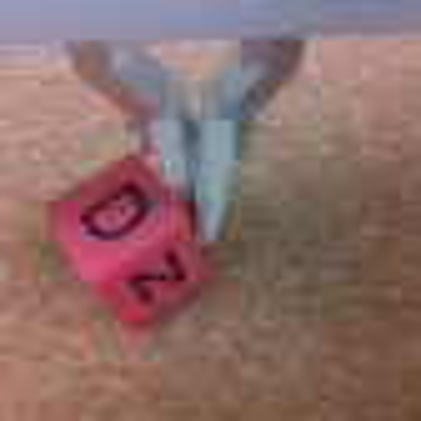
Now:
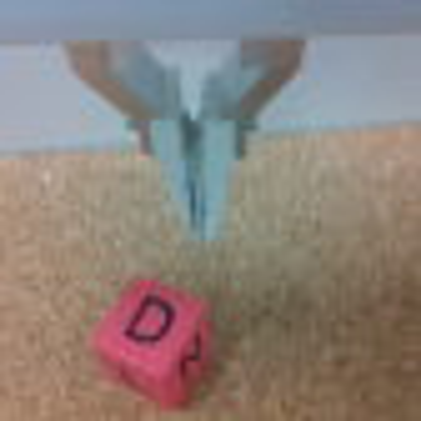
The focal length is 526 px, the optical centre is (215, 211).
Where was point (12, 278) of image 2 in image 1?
out of view
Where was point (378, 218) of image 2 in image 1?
[355, 126]
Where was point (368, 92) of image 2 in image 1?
out of view
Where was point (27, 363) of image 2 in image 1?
out of view
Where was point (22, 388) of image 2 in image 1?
out of view
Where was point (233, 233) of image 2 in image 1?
hidden
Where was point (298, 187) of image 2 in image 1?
hidden
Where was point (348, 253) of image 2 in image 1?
[317, 165]
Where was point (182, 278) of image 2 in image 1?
hidden
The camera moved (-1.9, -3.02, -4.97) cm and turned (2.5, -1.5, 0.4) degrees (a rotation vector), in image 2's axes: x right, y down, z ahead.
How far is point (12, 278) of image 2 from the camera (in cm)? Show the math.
In image 1: out of view, so can't triangulate
Depth by eye ≈ 27.0 cm
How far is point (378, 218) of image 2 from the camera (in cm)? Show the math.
In image 1: (355, 126)
Lens distortion: small
With the camera's turn undone = (355, 126) rotated by (-2.5, 1.5, -0.4) degrees = (368, 148)
Shift in y = 148 − 218 = -70 px
Pixels from centre = 148 − 211 = -63 px
Depth = (focal length × move down − pixels from centre × move ahead) ÷ shift = (526 × (-3.02) − (-63) × (-4.97)) ÷ (-70) = (-1588.52 − 313.11) ÷ (-70) = -1901.63 ÷ (-70) = 27.2 cm
